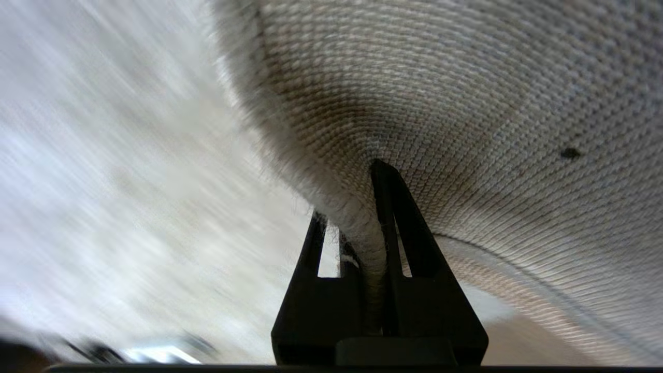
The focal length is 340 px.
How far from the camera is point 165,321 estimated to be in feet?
1.81

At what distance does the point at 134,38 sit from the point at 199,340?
1.761 feet

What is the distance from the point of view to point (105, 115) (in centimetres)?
24.1

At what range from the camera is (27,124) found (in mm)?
266

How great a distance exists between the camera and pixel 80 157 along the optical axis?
0.936ft

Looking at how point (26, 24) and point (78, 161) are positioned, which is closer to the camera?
point (26, 24)

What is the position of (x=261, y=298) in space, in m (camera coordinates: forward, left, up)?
(0.422, 0.091, -0.134)

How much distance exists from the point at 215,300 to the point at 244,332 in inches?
3.67

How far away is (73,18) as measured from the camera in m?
0.19

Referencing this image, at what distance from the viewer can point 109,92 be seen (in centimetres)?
22.4

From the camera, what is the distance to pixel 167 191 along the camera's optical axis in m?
0.30

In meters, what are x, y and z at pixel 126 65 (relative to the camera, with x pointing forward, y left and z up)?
(0.205, 0.128, 0.077)

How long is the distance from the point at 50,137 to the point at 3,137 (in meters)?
0.06

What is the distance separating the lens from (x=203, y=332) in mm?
550

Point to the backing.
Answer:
(466, 103)

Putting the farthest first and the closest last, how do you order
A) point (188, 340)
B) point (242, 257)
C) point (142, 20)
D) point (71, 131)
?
1. point (188, 340)
2. point (242, 257)
3. point (71, 131)
4. point (142, 20)

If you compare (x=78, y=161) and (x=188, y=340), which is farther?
(x=188, y=340)

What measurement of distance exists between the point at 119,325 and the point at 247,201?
50.9 cm
